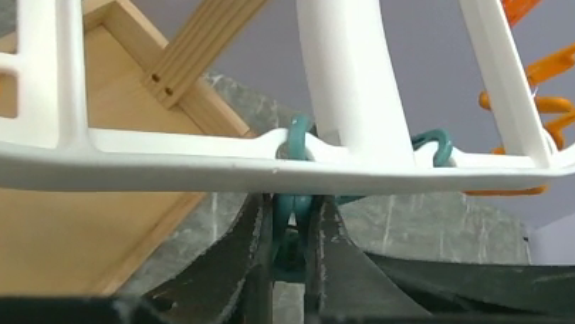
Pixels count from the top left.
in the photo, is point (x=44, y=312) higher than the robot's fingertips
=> No.
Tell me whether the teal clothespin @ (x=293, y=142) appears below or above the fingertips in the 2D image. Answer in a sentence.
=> The teal clothespin @ (x=293, y=142) appears above the fingertips in the 2D image.
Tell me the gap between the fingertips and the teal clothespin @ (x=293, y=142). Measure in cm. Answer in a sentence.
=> The distance separating the teal clothespin @ (x=293, y=142) from the fingertips is 3.0 centimetres.
